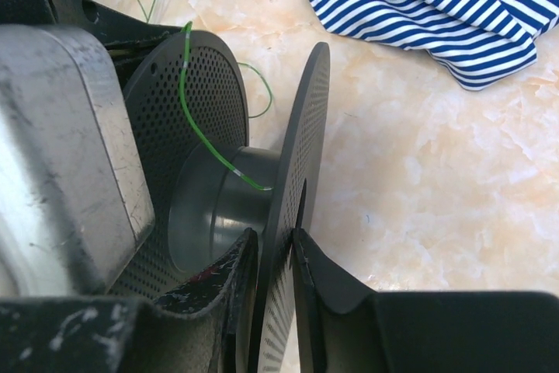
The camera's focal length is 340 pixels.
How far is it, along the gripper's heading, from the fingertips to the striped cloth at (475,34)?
18.6 centimeters

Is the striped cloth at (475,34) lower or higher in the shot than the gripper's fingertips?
Higher

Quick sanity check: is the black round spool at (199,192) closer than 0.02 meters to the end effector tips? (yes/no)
No

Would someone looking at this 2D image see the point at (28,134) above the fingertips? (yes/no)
Yes

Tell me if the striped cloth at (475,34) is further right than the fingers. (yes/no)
Yes

